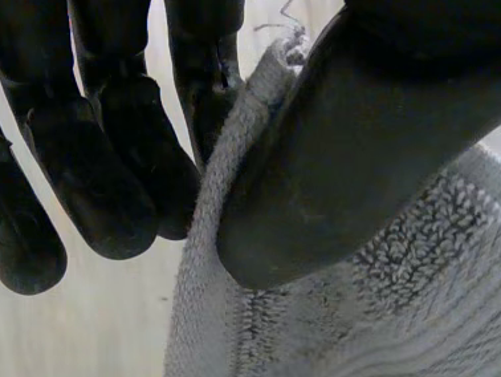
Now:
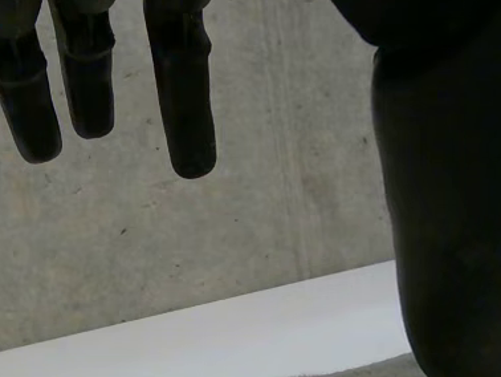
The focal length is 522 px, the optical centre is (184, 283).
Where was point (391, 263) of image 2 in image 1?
hidden
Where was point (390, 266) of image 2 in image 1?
hidden
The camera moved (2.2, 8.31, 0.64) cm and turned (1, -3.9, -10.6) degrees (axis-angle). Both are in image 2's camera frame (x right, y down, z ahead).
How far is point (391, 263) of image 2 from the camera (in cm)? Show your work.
Match in image 1: hidden, so can't triangulate
Depth ~ 64.0 cm
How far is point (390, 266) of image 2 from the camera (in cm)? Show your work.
Match in image 1: hidden, so can't triangulate
Depth ~ 63.5 cm
